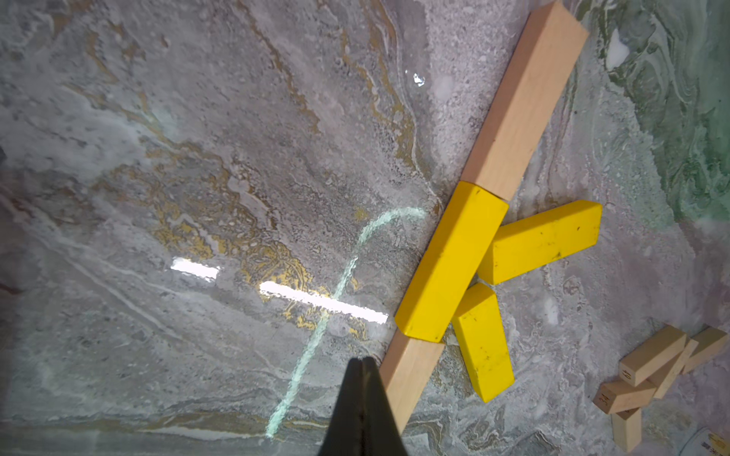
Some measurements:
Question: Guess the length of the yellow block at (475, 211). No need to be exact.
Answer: 0.09 metres

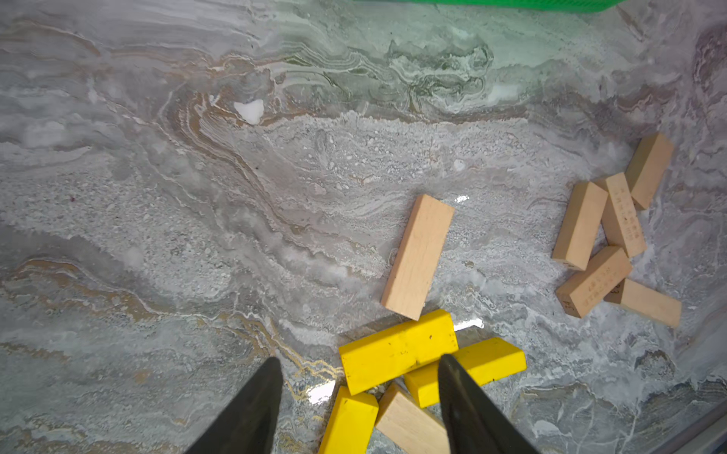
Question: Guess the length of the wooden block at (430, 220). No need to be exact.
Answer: 0.09 metres

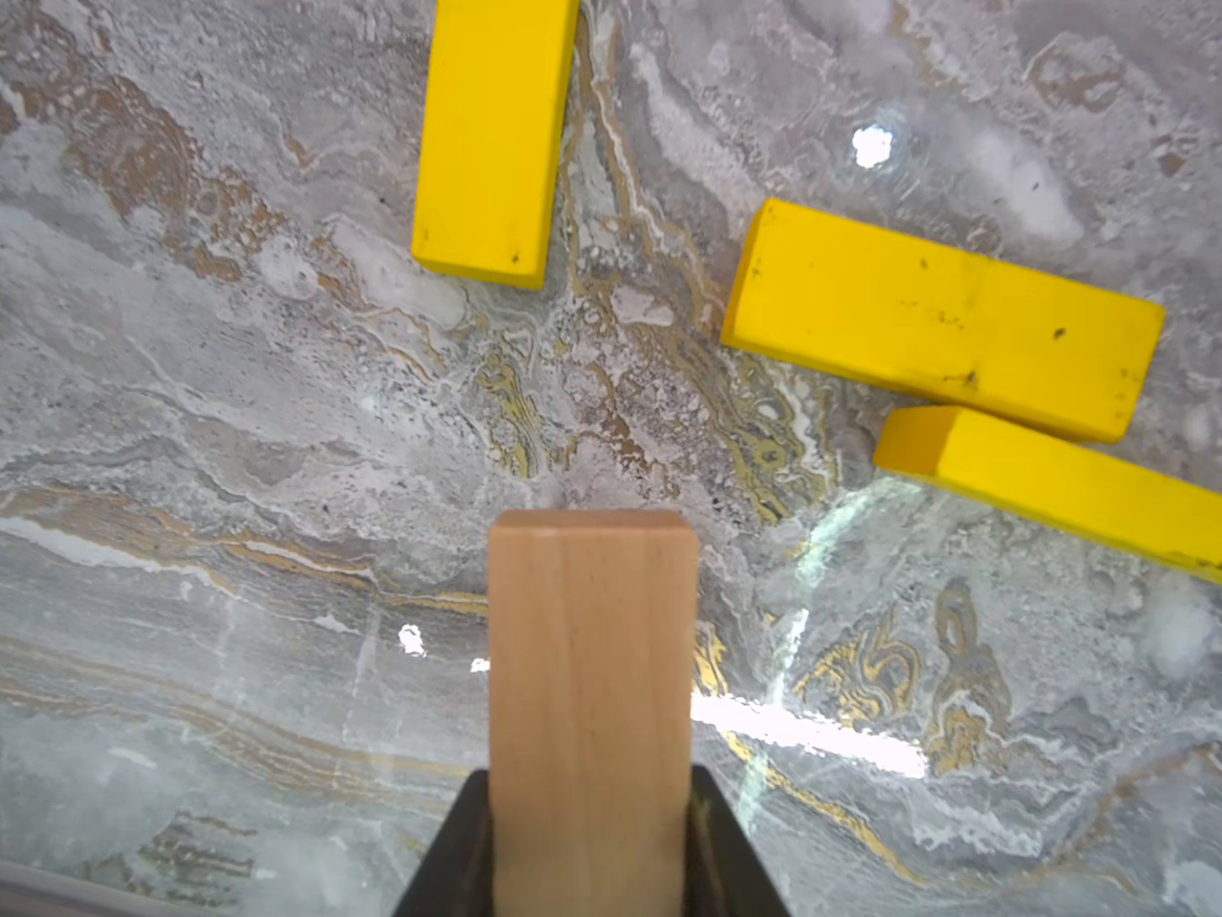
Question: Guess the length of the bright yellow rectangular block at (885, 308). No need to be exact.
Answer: 0.09 metres

